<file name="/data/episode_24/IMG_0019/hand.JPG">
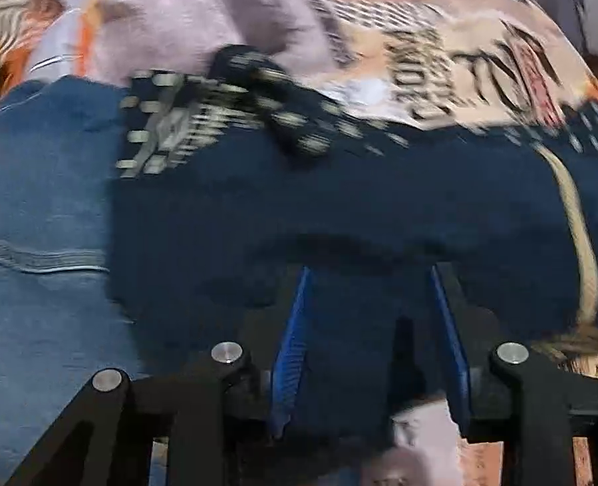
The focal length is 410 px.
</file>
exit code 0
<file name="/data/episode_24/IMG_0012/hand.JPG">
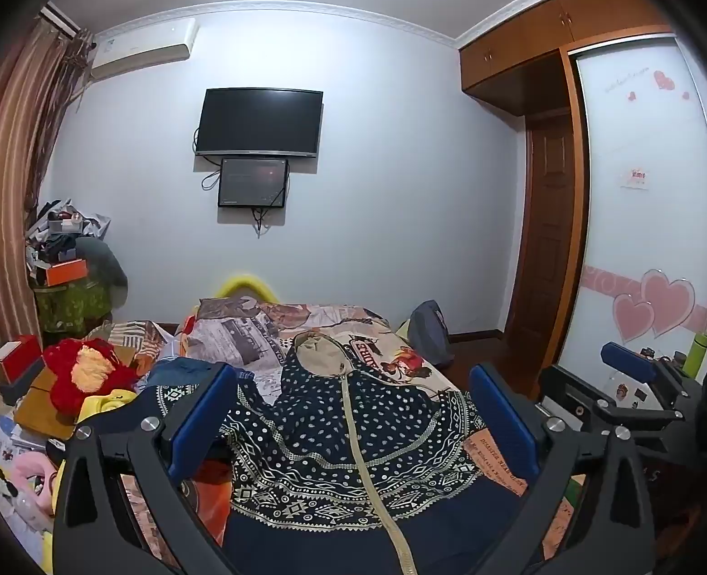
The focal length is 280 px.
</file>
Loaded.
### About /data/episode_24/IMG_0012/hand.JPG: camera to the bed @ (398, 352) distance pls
about 88.9 cm

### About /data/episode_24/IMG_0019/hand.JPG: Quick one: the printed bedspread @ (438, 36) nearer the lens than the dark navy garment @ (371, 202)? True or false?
false

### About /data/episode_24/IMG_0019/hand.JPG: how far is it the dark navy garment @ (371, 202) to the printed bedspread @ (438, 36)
about 37.4 cm

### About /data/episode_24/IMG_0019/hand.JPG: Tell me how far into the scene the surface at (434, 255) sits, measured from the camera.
about 17.5 cm

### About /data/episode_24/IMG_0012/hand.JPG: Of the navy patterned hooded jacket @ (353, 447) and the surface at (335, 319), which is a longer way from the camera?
the surface at (335, 319)

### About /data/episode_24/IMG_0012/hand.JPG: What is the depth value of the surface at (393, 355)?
about 86.8 cm

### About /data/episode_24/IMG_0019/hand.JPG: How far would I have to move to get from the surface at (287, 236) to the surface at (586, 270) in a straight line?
about 15.5 cm

